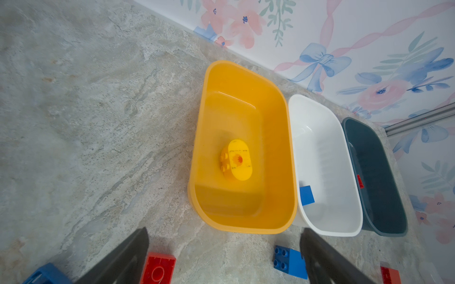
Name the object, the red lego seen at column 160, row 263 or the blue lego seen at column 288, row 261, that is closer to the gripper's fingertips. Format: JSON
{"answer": "red lego"}
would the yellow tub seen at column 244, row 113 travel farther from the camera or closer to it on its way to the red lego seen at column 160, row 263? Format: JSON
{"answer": "closer"}
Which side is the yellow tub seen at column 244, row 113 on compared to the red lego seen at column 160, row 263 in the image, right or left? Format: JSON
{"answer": "right"}
